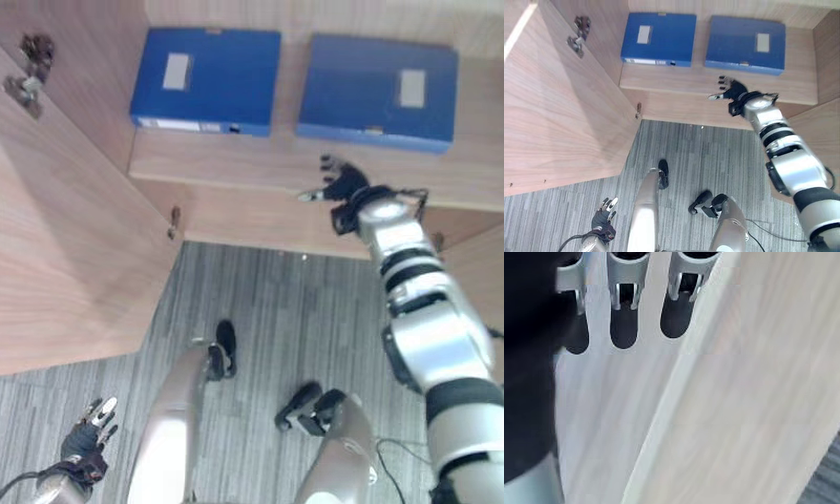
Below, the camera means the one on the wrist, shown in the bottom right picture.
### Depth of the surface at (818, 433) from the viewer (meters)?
Approximately 0.52 m.

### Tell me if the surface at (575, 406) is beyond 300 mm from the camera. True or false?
false

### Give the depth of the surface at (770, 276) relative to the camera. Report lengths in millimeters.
About 588 mm from the camera.

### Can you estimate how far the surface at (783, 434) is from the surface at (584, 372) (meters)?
They're about 0.40 m apart.

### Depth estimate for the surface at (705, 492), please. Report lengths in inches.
That's 24 in.

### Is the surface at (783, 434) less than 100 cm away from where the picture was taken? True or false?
true

